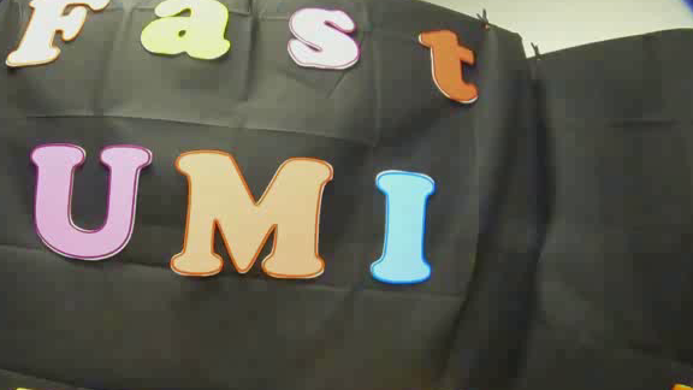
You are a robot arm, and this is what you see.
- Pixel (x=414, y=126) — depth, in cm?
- Approximately 94.3 centimeters.
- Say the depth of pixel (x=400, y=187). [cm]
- Approximately 90.1 centimeters.
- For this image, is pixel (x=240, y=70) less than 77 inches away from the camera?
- Yes.
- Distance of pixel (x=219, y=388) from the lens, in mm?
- Approximately 699 millimeters.
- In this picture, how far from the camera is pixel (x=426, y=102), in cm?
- Approximately 95.3 centimeters.
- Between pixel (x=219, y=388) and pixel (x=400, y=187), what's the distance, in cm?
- Approximately 66.2 centimeters.
